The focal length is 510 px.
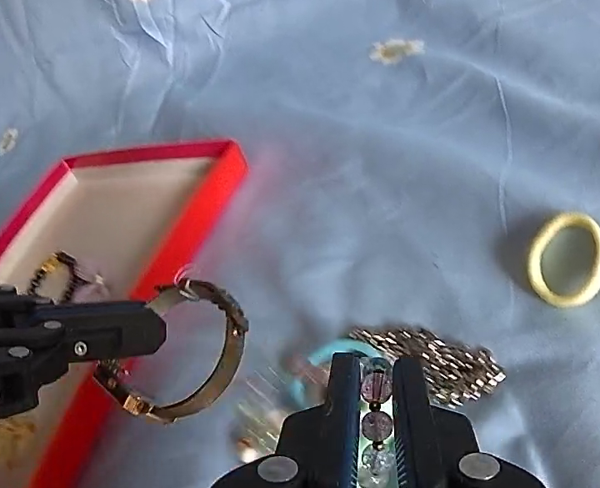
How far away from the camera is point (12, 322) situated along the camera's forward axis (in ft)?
0.63

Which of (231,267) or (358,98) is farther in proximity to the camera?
(358,98)

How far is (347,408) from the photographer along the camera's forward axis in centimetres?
9.7

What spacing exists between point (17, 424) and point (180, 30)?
0.43m

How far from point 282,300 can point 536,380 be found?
5.22 inches

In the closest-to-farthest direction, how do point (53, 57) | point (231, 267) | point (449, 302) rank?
point (449, 302)
point (231, 267)
point (53, 57)

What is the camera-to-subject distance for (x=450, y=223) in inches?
9.60

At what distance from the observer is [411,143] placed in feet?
0.94

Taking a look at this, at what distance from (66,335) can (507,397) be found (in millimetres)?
167

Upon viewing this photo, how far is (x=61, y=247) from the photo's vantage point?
1.284 feet

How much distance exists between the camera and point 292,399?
21.8 cm

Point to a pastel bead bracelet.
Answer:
[377, 418]

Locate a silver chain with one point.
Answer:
(442, 355)

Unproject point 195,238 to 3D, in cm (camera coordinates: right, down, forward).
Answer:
(-6.5, -0.3, 31.4)

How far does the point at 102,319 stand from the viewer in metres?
0.19

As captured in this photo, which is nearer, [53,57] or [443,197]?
[443,197]

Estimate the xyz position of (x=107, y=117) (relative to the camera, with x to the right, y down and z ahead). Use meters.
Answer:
(-0.230, -0.147, 0.565)

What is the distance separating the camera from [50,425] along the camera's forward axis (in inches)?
10.24

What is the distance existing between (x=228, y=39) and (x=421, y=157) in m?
0.32
